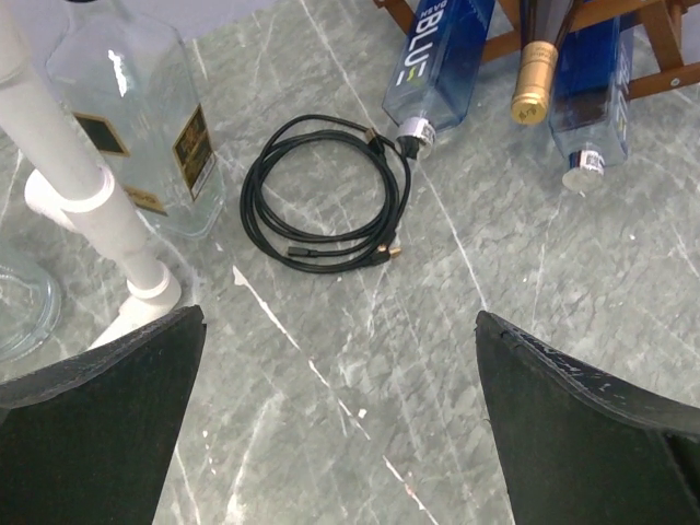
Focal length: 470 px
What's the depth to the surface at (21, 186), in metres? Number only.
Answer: 0.460
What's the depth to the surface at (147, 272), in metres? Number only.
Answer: 0.354
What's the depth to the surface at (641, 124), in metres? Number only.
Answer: 0.550
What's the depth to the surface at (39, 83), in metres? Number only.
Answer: 0.203
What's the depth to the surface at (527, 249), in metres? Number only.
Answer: 0.469
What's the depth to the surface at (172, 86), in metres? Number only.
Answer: 0.305
